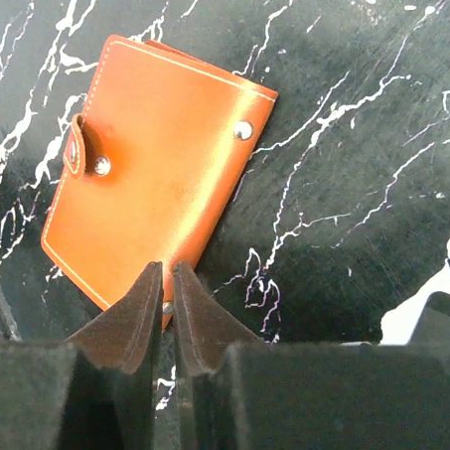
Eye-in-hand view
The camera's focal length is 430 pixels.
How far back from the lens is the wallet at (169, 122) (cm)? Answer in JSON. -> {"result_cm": 15.8}
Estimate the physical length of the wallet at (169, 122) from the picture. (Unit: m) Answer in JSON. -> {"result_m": 0.106}
